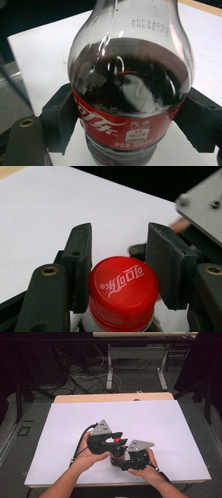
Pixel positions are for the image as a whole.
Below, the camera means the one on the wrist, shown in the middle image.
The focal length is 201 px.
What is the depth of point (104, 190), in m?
0.51
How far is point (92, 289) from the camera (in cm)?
8.9
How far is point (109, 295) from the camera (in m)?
0.09
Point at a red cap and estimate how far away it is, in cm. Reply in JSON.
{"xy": [122, 293], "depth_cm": 8.6}
